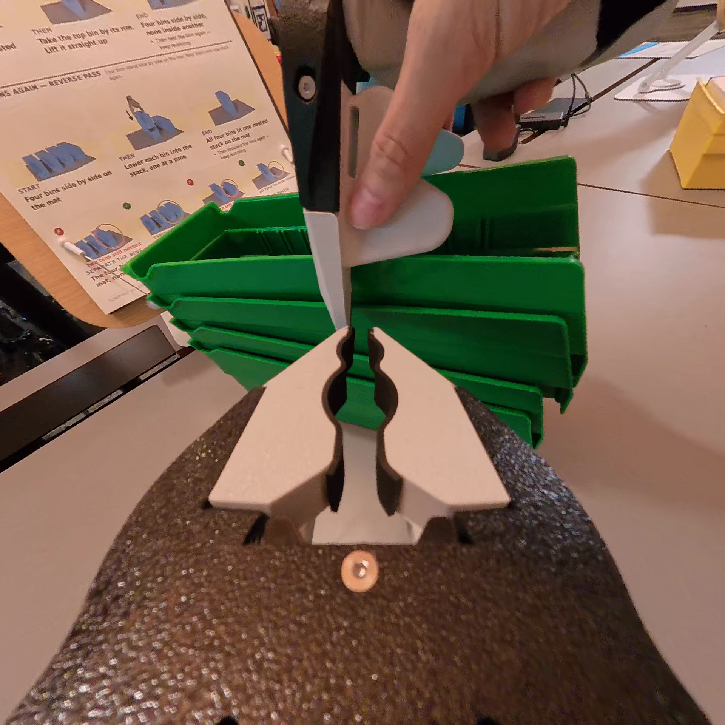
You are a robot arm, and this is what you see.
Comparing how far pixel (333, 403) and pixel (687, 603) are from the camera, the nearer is pixel (333, 403).
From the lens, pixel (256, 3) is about 300 centimetres away.
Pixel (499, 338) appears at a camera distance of 14 centimetres.
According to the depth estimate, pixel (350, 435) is 30 centimetres from the camera.
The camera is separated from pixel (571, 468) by 25 centimetres.
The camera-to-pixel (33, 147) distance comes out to 27 centimetres.
